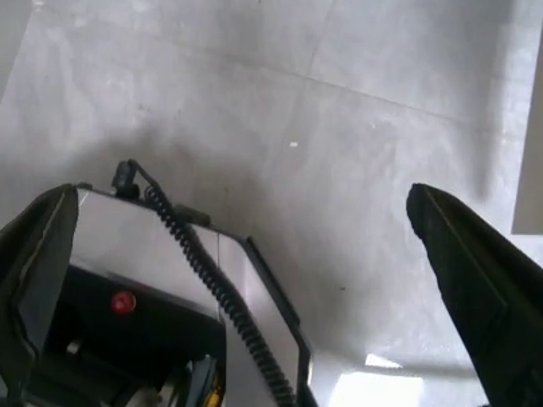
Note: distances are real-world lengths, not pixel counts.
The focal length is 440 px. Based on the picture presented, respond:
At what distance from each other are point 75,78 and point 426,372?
80.0 centimetres

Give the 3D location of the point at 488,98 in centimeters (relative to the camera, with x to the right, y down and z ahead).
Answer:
(32.9, -16.1, 72.1)

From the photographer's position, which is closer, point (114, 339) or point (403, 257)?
point (114, 339)

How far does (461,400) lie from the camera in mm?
689

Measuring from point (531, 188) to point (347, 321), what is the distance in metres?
0.323

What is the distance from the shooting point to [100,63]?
0.811 meters

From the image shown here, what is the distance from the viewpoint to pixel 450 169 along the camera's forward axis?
28.42 inches

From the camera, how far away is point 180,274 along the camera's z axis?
1.638 feet

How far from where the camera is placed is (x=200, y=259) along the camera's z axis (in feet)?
1.623

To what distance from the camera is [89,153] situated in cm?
79.5

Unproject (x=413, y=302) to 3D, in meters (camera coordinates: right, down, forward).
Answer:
(0.216, 0.154, 0.711)

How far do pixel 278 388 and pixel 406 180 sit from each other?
39.7 cm

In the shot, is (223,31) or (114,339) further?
(223,31)

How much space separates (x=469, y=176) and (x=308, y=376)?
0.410 m

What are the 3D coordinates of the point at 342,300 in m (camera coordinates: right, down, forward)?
(0.110, 0.155, 0.723)

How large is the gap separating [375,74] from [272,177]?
0.237 metres

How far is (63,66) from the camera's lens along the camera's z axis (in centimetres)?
82.2

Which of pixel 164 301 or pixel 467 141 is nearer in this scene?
pixel 164 301

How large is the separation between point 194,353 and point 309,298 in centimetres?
24.3

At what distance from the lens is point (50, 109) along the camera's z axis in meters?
0.815

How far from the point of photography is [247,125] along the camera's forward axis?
2.511 feet
